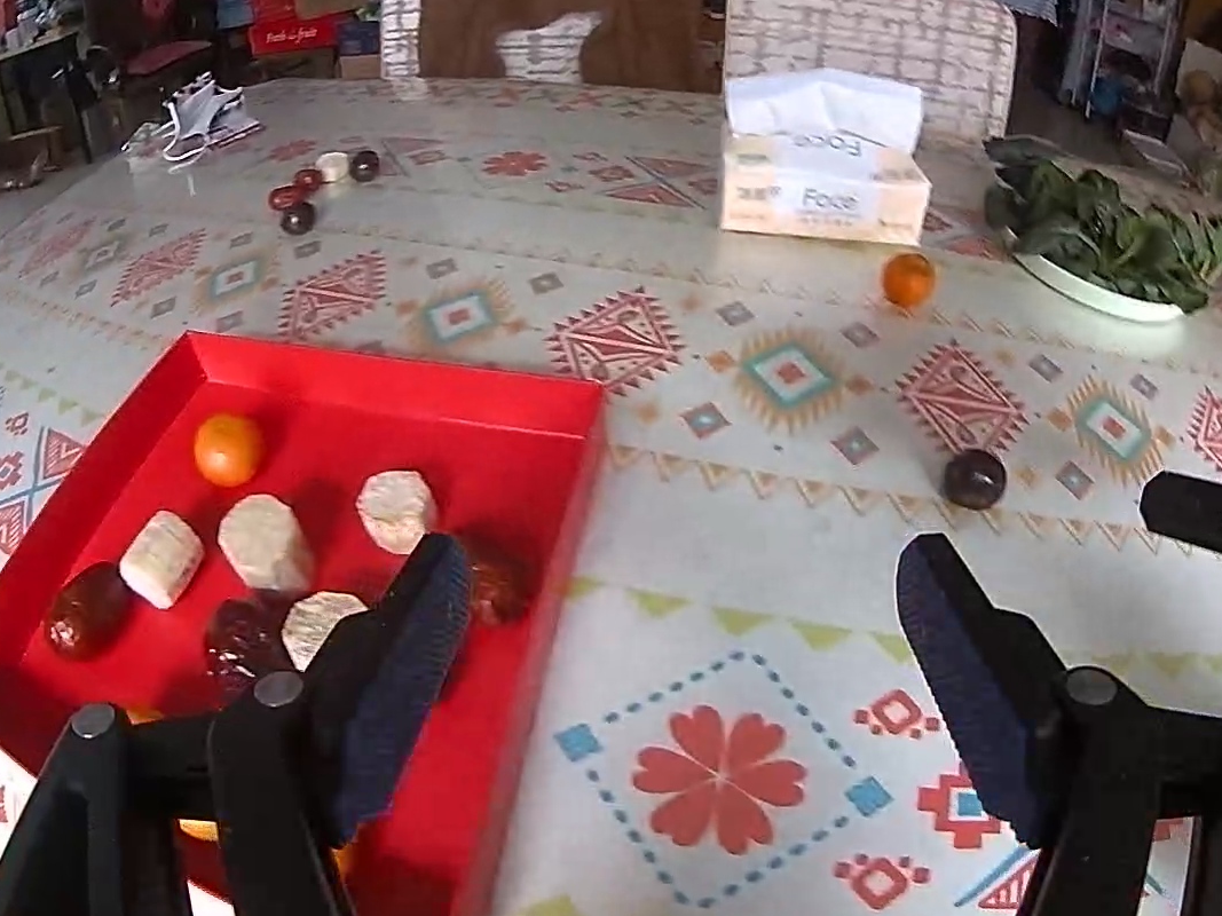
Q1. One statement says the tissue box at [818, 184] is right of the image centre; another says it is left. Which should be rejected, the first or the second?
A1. The second.

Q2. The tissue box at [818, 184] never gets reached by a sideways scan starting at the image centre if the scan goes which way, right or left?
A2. Left.

